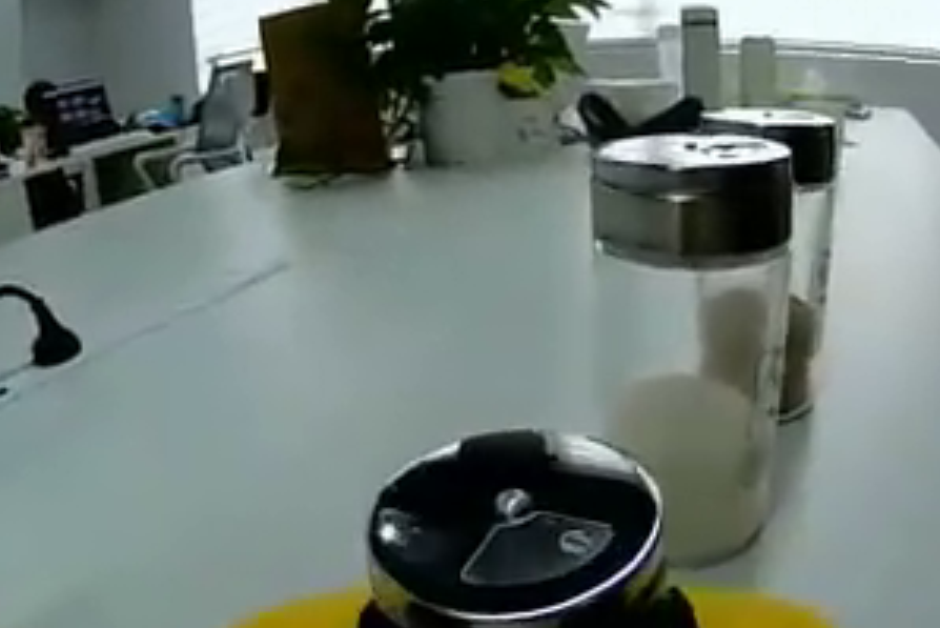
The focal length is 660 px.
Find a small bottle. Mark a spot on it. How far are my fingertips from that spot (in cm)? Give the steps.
Where the fingertips would meet: pixel (520, 556), depth ≈ 12.4 cm
Small bottle: pixel (689, 206), depth ≈ 14.7 cm
Forward = object depth - fingertip depth = 14.7 - 12.4 = 2.3 cm
Right of the fingertips ≈ 3.8 cm
Down from the fingertips ≈ -7.2 cm
Straight-line distance = √(forward² + right² + down²) = √(2.3² + 3.8² + (-7.2)²) = 8.5 cm
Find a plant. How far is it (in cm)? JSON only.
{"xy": [481, 1], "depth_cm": 79.4}
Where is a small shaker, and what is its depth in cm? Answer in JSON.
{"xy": [515, 538], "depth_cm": 8.5}
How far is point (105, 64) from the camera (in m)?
4.249
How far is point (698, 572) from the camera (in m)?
0.186
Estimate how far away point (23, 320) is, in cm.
42.9
